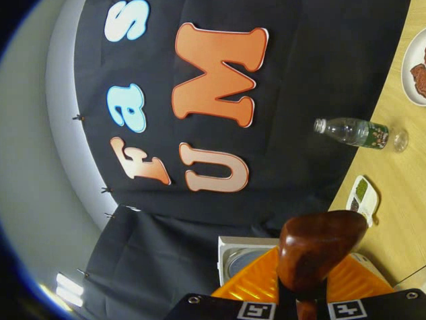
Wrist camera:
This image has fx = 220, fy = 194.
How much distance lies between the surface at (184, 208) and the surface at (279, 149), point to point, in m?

~0.595m

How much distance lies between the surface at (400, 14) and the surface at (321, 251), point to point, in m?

~0.719m

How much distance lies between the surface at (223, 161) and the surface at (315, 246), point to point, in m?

~0.812m

